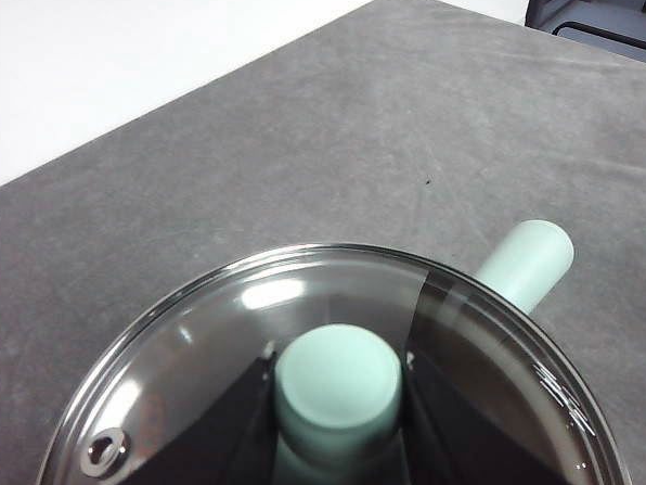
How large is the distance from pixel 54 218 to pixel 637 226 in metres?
0.482

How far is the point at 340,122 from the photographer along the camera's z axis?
1.679 feet

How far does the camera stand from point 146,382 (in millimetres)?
155

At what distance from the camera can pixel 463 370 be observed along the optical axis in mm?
159

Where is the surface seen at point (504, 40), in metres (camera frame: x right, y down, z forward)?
(0.235, -0.262, 0.636)

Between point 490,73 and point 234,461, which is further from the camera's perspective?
point 490,73

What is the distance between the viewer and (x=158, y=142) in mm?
485

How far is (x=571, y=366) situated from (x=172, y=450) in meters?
0.121

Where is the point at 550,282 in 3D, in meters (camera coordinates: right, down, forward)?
(0.104, 0.018, 0.224)

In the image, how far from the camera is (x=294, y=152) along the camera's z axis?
476 millimetres

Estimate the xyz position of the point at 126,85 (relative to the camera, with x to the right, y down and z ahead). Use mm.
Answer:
(-192, -154, 490)

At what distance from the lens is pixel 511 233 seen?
0.788ft

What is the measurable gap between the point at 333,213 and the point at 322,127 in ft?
0.419

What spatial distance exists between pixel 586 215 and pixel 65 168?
46.2 cm

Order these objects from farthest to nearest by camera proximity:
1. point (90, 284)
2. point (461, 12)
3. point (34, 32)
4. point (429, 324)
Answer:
point (461, 12), point (34, 32), point (90, 284), point (429, 324)

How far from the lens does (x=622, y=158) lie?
18.37 inches

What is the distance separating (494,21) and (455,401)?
70.8 cm

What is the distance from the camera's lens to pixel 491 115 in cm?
51.9

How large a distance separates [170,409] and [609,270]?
0.346 m

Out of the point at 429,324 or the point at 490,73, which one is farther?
the point at 490,73

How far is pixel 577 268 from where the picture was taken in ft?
1.227

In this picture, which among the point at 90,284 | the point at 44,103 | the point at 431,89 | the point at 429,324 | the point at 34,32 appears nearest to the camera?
the point at 429,324
